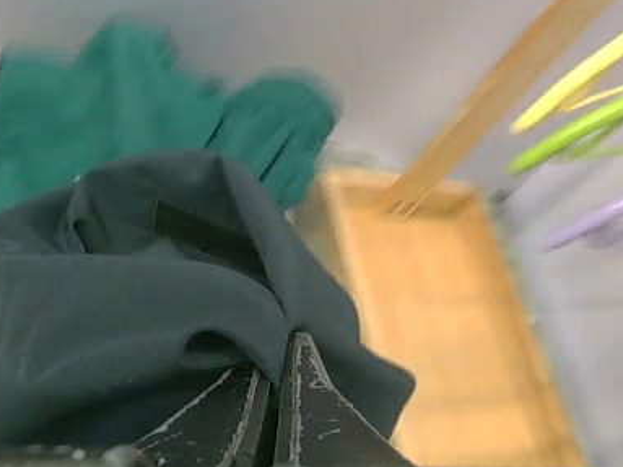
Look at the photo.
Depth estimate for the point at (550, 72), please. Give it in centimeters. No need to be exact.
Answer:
78 cm
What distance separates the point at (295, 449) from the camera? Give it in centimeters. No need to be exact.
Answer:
8 cm
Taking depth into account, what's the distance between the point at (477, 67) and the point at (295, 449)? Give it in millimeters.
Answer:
761 mm
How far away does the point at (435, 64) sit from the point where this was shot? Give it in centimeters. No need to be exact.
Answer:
76 cm
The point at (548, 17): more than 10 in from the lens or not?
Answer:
Yes
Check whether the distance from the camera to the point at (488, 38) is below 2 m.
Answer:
Yes
